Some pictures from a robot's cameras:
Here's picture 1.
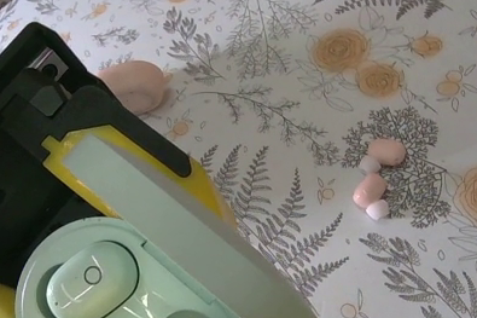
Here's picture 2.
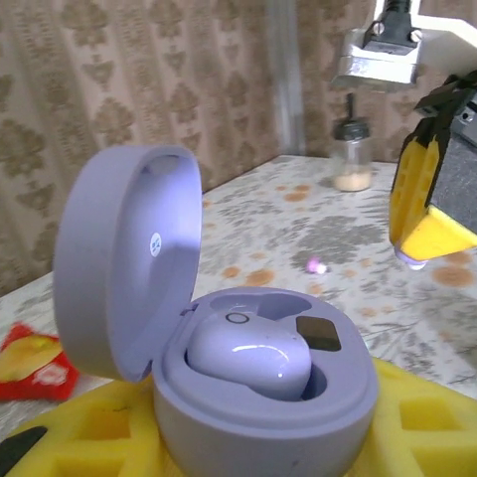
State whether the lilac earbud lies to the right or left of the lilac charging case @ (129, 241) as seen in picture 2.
right
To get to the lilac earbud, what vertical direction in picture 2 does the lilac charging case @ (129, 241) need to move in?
down
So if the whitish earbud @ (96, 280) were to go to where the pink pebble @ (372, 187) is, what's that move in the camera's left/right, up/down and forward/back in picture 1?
right by 12.6cm, up by 2.0cm, forward by 16.9cm
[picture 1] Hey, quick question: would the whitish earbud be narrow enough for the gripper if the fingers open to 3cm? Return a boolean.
true
